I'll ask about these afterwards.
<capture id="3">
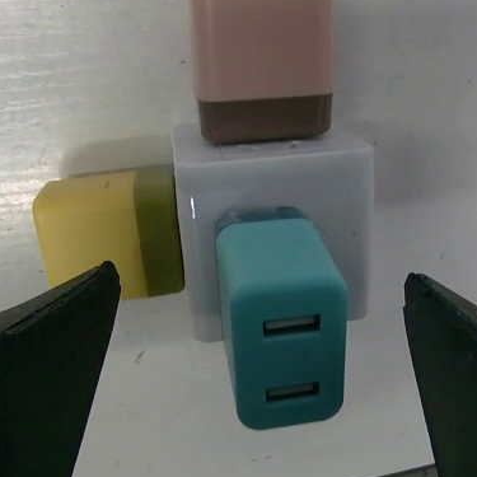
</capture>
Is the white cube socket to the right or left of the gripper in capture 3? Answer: right
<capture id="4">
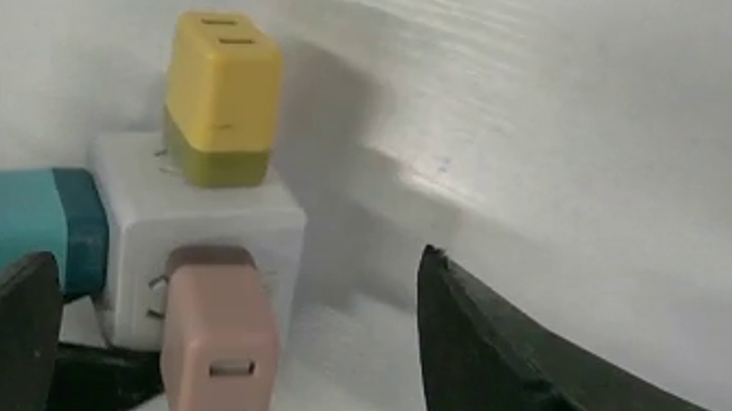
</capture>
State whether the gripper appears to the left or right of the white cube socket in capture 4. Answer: right
